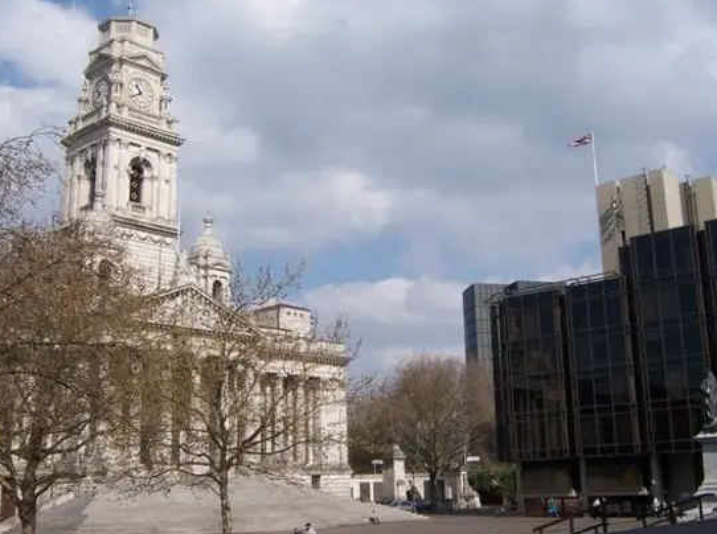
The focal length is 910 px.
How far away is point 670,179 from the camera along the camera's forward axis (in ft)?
242

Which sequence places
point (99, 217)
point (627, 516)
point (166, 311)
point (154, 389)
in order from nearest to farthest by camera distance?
point (154, 389) → point (166, 311) → point (627, 516) → point (99, 217)

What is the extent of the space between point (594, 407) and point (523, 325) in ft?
28.0

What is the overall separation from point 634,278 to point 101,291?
47.6 meters

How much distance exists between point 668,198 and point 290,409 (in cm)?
5487

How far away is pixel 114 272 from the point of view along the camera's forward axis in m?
24.6

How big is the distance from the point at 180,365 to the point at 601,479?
46407 millimetres

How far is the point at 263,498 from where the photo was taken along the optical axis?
6268 cm

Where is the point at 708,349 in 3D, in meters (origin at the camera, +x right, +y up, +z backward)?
(22.99, -5.43, -59.24)

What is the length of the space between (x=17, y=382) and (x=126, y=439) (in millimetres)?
4511

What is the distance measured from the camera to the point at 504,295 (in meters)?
70.3

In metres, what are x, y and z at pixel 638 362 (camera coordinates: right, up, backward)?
(19.31, -6.62, -62.30)

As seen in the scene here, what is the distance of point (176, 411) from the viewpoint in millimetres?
24413

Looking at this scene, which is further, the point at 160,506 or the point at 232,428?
the point at 160,506

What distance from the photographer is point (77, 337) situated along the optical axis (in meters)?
20.3

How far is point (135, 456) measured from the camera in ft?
95.2

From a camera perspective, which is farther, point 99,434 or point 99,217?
point 99,217

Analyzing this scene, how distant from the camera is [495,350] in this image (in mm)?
71519

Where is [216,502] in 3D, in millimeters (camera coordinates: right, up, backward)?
(-9272, -15403, -59338)

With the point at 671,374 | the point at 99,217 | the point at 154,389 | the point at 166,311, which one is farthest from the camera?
the point at 99,217

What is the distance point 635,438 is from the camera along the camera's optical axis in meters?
60.9

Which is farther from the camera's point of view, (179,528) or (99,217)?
(99,217)

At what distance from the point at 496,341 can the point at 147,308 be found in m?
48.0
